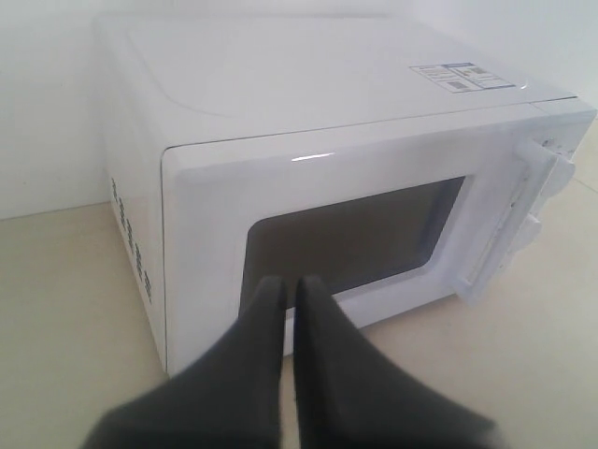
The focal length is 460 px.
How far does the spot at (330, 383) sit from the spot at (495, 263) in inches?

16.7 inches

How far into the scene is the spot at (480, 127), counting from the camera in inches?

14.2 inches

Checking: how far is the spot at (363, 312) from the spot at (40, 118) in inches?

16.1 inches

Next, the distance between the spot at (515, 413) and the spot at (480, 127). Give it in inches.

10.7 inches

